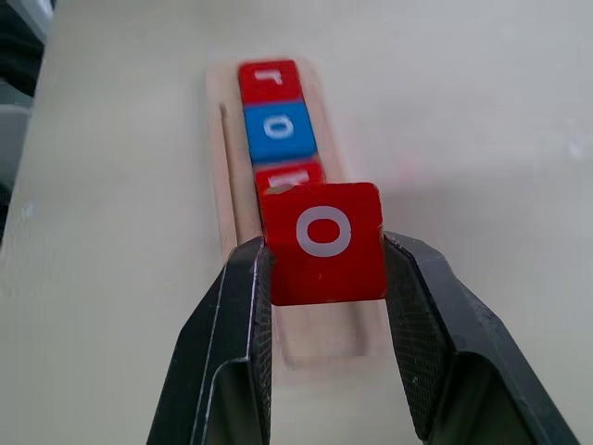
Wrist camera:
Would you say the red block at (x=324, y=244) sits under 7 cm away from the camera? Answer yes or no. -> No
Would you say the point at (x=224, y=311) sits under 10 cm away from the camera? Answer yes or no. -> Yes
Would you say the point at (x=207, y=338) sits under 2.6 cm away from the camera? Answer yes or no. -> No
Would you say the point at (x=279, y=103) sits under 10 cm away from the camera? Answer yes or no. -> No
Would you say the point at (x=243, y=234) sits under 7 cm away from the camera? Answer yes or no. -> No
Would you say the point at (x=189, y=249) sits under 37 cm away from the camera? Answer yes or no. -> Yes
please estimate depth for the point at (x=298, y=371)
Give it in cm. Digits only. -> 13.5
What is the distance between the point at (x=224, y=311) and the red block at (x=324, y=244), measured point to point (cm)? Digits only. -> 3.9
